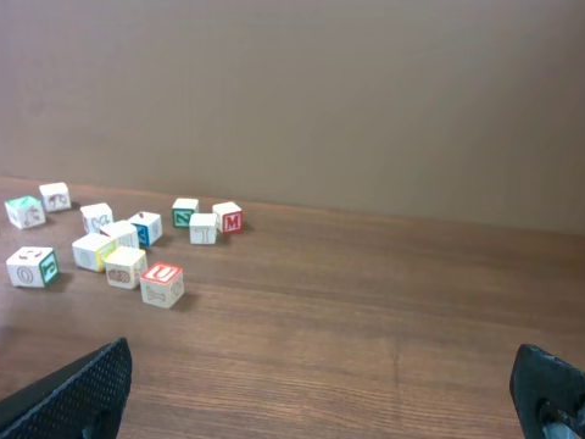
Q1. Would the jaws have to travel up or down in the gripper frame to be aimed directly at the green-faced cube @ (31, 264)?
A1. down

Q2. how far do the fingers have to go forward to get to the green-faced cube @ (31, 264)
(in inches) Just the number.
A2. 10.1

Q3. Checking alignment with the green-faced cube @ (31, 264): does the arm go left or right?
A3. left

